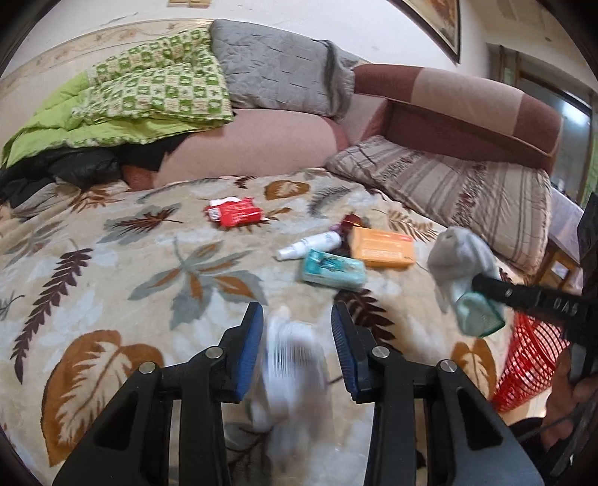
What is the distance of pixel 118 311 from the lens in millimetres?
176

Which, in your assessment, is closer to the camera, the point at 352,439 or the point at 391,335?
the point at 352,439

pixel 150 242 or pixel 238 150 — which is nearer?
pixel 150 242

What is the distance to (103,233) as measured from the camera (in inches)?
10.88

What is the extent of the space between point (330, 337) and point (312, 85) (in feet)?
2.939

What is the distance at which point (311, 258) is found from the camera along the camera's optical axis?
295mm

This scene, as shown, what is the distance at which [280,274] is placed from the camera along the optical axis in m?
0.284

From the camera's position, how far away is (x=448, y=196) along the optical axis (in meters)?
0.531

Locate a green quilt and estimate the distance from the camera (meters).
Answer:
(150,89), 0.387 meters

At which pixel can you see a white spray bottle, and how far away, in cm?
[310,245], 31.7 cm

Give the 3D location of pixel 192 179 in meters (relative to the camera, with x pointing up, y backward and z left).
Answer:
(0.187, -0.553, 0.284)

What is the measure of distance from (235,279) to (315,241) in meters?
0.124

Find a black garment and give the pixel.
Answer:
[75,169]

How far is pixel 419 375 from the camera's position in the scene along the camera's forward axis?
6.7 cm

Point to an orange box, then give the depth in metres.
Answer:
[384,247], 0.314 metres

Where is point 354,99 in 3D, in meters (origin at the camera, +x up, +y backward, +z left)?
(0.667, -0.847, -0.254)

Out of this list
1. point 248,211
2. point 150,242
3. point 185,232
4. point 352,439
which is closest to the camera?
point 352,439

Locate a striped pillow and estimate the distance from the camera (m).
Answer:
[449, 187], 0.549 m

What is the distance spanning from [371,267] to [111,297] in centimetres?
34.2

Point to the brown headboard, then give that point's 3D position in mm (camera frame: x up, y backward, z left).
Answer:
(468, 97), at (509, -485, -574)

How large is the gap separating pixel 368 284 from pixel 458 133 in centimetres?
73.3

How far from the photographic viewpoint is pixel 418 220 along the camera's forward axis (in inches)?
20.28

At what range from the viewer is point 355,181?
0.693m
